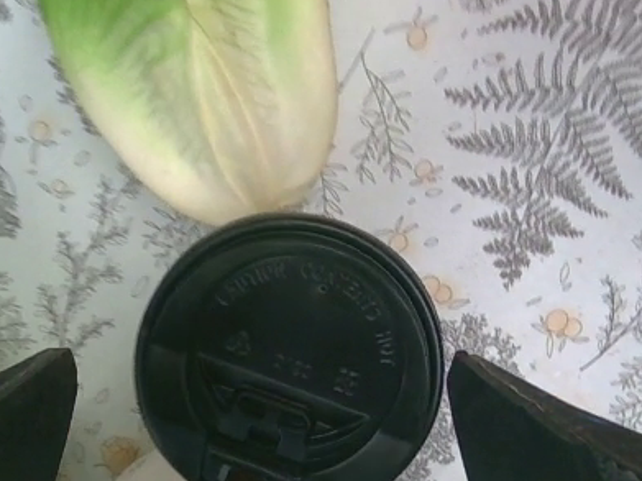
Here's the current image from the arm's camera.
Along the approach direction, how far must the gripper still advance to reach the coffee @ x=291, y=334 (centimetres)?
The forward offset of the coffee @ x=291, y=334 from the gripper's fingertips along the gripper's axis is 2.2 centimetres.
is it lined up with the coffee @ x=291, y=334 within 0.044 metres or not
Yes.
